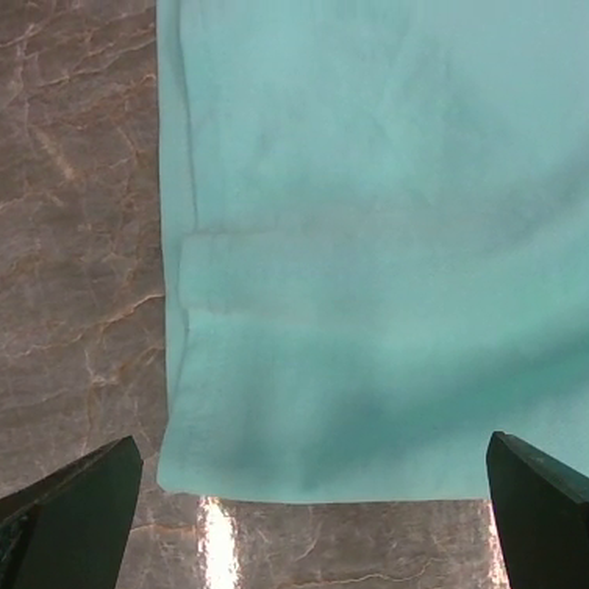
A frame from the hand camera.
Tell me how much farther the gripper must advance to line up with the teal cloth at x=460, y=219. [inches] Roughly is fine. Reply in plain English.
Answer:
In the gripper's forward direction, the gap from the tips to the teal cloth at x=460, y=219 measures 5 in.
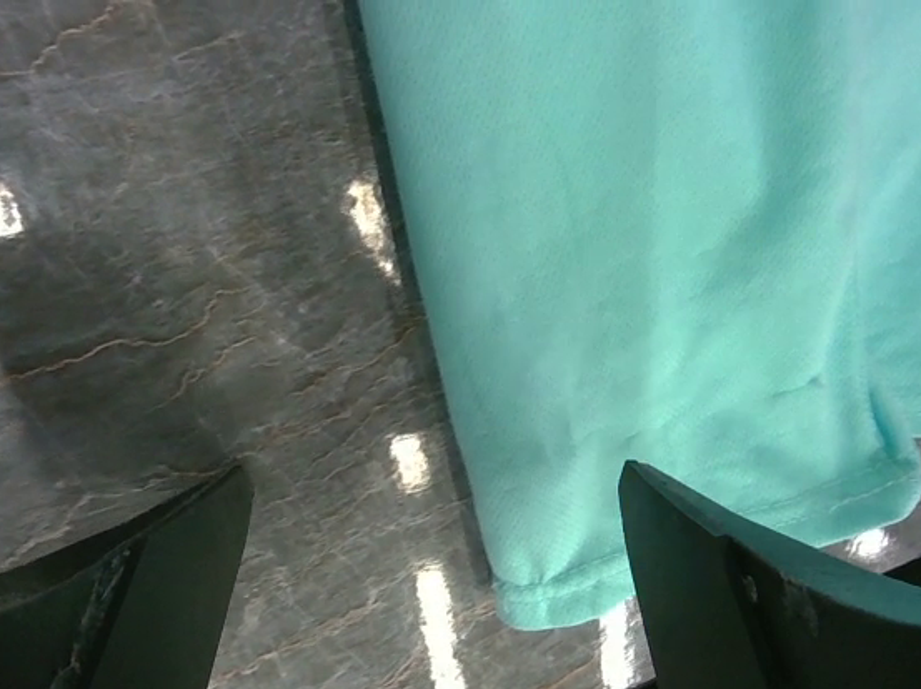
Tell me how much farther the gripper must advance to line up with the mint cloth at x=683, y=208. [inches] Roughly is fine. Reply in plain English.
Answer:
In the gripper's forward direction, the gap from the tips to the mint cloth at x=683, y=208 measures 2 in.
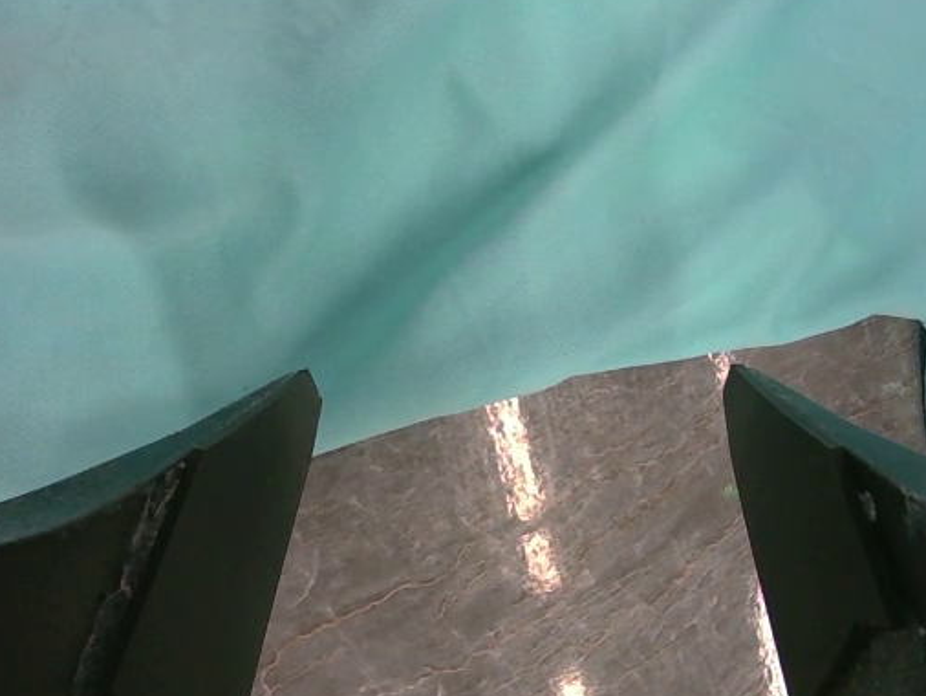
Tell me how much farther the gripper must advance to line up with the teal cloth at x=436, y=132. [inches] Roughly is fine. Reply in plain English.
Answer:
In the gripper's forward direction, the gap from the tips to the teal cloth at x=436, y=132 measures 4 in.
